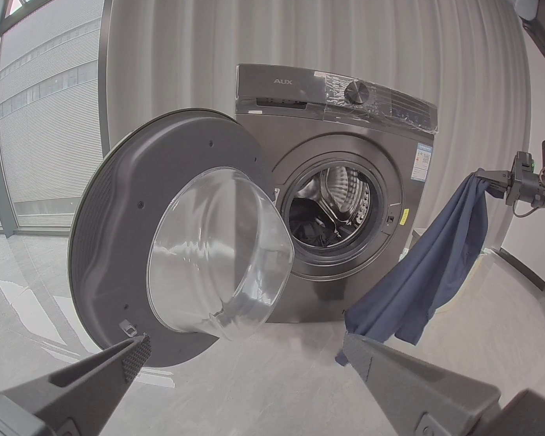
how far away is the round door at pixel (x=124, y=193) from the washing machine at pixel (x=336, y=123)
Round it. About 0.49 m.
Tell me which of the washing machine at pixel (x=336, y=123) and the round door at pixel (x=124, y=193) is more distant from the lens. The washing machine.
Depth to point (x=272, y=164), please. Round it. About 0.51 m.
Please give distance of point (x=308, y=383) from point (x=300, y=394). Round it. About 0.05 m.
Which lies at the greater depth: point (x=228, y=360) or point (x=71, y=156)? Point (x=71, y=156).
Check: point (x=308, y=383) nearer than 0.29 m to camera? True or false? False.
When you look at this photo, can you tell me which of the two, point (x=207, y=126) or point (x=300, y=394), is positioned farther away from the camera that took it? Point (x=300, y=394).
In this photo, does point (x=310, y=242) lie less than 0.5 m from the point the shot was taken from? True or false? False.
